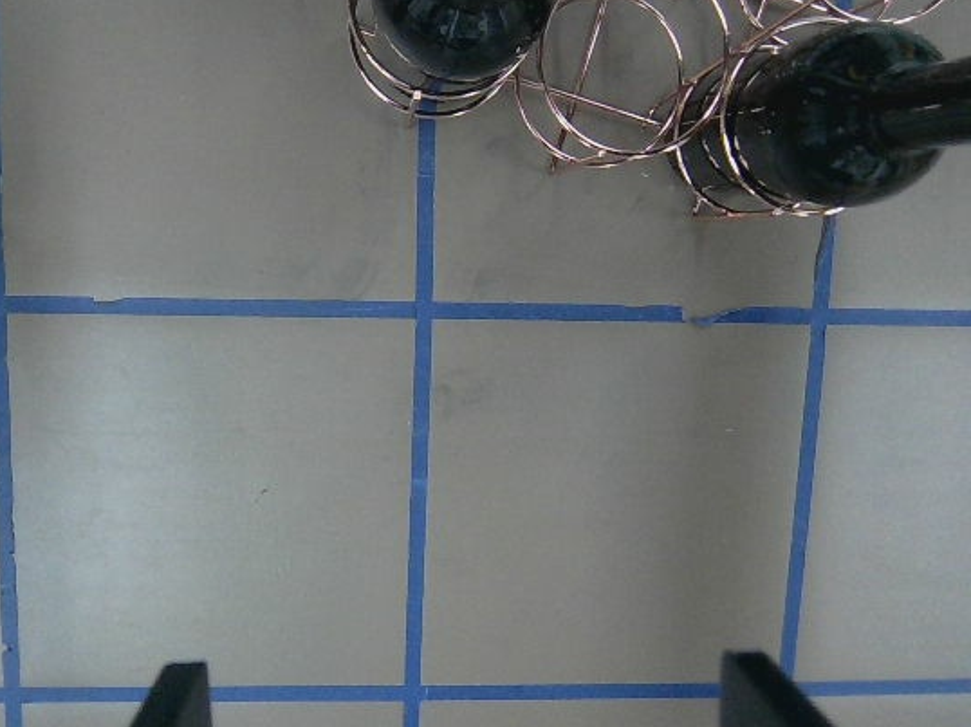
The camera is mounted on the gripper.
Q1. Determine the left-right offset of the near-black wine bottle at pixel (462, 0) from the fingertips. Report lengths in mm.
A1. Probably 10 millimetres to the right.

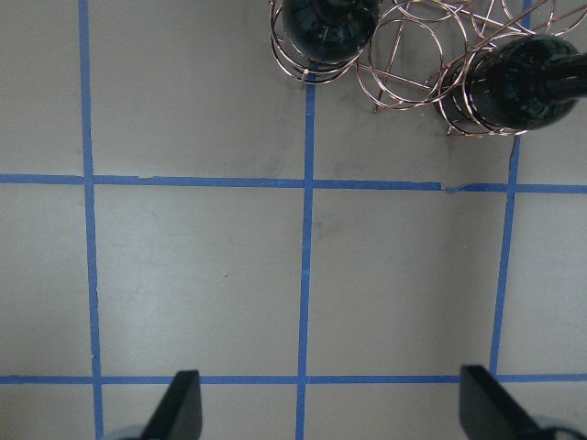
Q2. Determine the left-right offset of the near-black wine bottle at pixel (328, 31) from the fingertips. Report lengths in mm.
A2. Probably 10 millimetres to the right.

